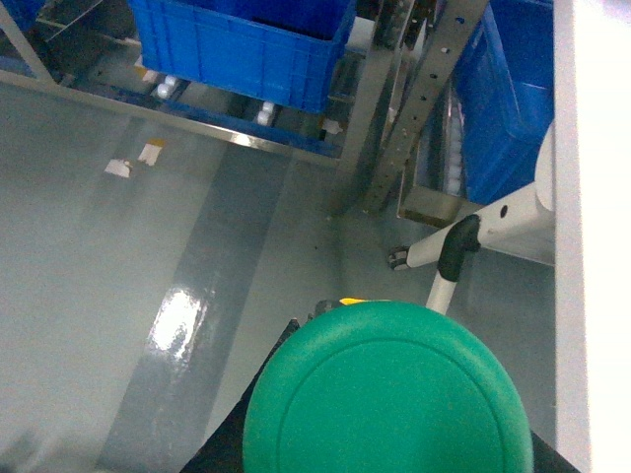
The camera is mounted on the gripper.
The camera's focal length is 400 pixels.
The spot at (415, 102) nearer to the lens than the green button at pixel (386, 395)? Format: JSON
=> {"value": false}
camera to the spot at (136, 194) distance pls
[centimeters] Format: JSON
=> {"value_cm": 103.5}
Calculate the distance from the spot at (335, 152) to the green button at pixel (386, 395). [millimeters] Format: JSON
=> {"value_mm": 815}
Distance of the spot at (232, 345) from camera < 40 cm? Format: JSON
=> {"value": false}
